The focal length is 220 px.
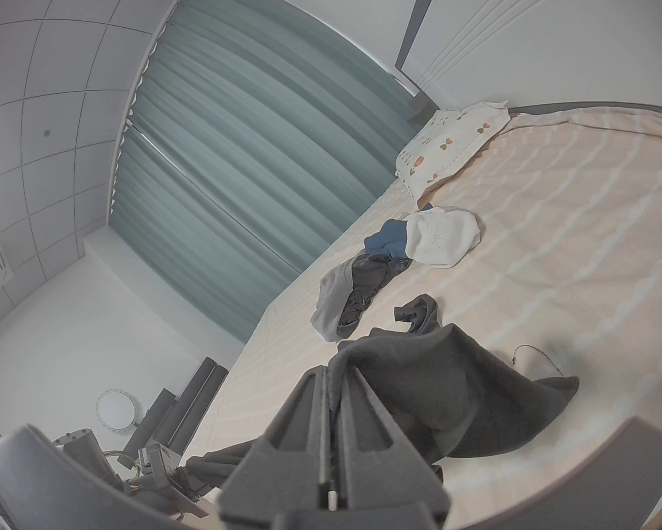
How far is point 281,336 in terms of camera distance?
99.3 cm

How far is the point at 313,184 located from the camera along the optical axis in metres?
1.63

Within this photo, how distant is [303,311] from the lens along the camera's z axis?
38.19 inches

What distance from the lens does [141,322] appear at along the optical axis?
227.6 centimetres

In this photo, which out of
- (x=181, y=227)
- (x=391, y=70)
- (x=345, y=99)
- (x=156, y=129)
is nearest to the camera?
(x=391, y=70)

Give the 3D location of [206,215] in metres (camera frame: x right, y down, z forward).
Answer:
(-1.229, -0.475, 1.935)

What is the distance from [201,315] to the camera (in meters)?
2.73

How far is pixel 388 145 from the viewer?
1.40 meters

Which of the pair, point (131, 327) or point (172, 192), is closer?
point (172, 192)

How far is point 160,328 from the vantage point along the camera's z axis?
2363 millimetres

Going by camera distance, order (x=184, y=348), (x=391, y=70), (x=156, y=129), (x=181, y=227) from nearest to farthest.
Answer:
(x=391, y=70) → (x=156, y=129) → (x=181, y=227) → (x=184, y=348)

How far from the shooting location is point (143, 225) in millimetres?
2161

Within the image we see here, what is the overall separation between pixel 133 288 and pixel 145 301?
0.24m

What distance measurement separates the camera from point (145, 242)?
2.30m

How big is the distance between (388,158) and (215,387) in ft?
10.02

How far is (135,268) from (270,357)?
111.59 inches

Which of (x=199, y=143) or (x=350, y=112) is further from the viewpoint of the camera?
(x=199, y=143)

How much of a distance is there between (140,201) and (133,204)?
16.6 centimetres

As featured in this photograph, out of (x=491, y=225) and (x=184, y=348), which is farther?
(x=184, y=348)

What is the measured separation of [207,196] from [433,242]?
6.766ft

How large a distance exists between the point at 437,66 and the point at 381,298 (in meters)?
0.88

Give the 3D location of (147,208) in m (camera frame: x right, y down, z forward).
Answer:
(-2.144, -0.635, 2.017)

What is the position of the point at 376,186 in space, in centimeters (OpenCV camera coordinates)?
(34.5, -58.1, 155.8)
